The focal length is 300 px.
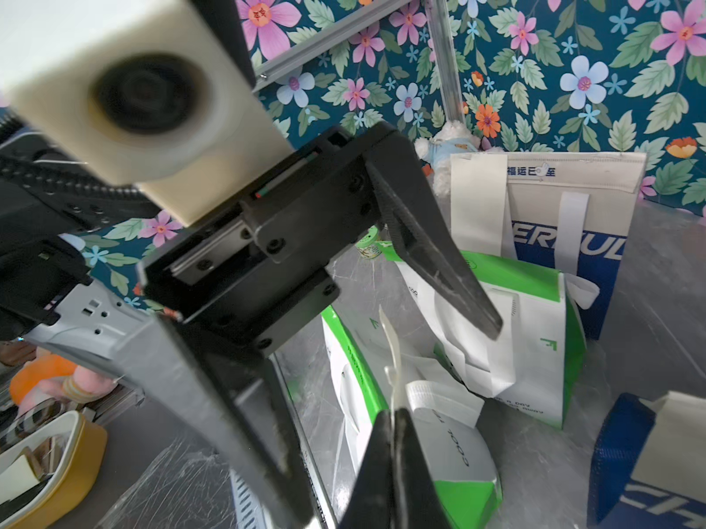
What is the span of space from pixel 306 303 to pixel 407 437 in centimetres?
8.7

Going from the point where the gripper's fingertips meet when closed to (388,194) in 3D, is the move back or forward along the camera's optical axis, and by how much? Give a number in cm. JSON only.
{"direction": "forward", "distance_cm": 2.4}

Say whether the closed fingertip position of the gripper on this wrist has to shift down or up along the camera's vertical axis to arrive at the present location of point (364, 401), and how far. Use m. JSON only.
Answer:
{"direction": "down", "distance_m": 0.048}

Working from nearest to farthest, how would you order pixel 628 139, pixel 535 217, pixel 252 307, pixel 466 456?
pixel 252 307 < pixel 466 456 < pixel 535 217 < pixel 628 139

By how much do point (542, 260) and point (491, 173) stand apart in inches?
4.84

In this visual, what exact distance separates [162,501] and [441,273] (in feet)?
2.193

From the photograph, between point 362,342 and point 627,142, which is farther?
point 627,142

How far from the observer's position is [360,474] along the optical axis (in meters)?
0.073

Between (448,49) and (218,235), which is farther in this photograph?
(448,49)

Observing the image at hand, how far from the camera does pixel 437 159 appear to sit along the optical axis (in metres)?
0.698

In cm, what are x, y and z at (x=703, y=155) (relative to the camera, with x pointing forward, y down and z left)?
(39.7, -15.8, -54.3)

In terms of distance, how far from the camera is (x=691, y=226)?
0.430m

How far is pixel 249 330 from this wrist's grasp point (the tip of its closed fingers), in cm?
8.3

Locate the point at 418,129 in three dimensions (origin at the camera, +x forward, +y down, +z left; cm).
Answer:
(81.3, -35.6, -18.8)

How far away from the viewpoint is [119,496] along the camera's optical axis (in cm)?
59.7

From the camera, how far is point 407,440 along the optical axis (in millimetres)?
77

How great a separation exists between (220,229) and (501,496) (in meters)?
0.409

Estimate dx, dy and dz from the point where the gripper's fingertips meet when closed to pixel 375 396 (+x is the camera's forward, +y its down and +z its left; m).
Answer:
(0.123, 0.042, -0.007)

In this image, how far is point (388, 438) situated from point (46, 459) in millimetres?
878

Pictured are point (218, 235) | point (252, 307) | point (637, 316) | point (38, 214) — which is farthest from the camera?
point (637, 316)

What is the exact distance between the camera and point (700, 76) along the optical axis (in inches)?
13.83

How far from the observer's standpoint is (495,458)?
14.72 inches

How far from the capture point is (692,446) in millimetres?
145

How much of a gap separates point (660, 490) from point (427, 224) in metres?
0.236

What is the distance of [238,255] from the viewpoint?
0.429 ft

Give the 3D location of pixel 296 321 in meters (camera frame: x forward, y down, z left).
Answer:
(0.156, 0.027, 0.028)
